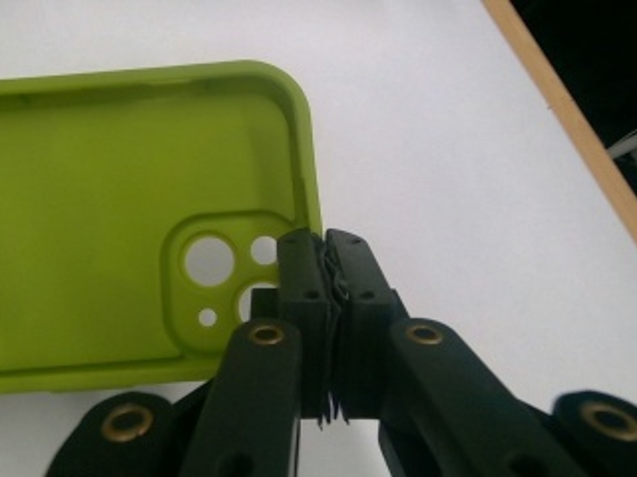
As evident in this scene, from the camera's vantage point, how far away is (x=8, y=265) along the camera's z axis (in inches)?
3.44

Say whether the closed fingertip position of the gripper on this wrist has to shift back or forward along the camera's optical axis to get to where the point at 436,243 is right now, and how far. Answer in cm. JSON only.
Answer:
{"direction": "forward", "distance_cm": 12.5}

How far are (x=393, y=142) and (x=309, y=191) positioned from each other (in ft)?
0.533

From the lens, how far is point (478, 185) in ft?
0.905

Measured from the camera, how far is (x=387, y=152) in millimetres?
247

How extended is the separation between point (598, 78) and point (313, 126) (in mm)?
2015

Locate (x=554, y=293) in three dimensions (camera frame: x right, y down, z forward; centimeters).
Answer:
(14.0, 3.3, 27.2)

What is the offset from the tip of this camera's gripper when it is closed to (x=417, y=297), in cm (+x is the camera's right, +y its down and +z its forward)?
(4.9, 2.2, 10.4)

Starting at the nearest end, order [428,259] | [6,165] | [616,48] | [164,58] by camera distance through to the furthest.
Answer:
[6,165], [164,58], [428,259], [616,48]

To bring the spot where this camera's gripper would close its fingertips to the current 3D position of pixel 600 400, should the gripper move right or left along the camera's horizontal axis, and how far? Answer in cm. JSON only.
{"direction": "right", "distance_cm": 3.7}

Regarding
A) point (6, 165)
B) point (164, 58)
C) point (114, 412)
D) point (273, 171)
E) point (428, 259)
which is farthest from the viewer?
point (428, 259)

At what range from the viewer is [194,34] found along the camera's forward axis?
0.212 m

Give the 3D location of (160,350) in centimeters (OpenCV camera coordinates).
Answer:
(-3.5, 2.5, 9.3)

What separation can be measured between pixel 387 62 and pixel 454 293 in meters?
0.152

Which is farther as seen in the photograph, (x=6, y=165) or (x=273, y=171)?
(x=273, y=171)

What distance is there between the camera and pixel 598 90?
182.7 centimetres

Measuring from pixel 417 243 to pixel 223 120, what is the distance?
0.153 metres

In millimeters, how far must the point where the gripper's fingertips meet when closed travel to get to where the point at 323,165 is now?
114

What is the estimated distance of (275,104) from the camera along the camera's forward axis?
0.112 meters

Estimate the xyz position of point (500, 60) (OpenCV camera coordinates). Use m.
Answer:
(0.143, -0.141, 0.354)

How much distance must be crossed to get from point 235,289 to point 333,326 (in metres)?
0.037

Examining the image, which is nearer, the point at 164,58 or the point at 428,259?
the point at 164,58

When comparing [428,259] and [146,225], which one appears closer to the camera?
[146,225]

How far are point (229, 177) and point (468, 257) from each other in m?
0.181

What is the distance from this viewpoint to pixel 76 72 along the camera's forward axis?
17.4 cm

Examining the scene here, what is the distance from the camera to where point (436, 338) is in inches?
2.80

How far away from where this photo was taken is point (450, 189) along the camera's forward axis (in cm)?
26.2
